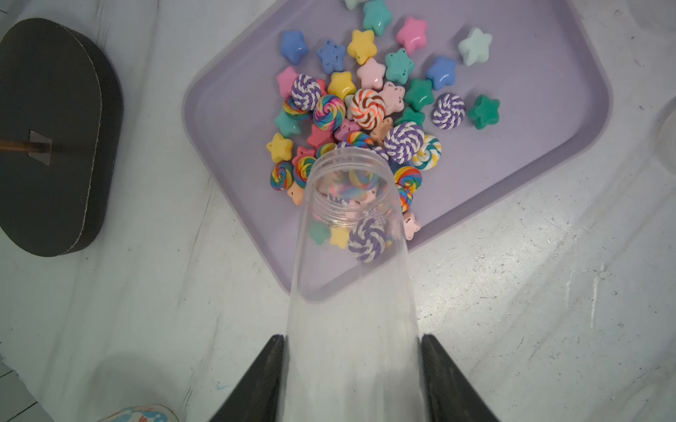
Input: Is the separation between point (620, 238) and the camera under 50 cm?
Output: Yes
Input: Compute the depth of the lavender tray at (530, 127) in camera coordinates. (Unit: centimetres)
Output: Roughly 19.0 cm
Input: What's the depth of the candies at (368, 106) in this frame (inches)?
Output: Roughly 7.1 in
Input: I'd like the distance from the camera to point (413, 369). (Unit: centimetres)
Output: Roughly 7.1 cm
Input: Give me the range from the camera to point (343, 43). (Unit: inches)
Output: Roughly 7.5 in
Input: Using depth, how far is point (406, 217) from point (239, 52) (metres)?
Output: Roughly 0.192 m
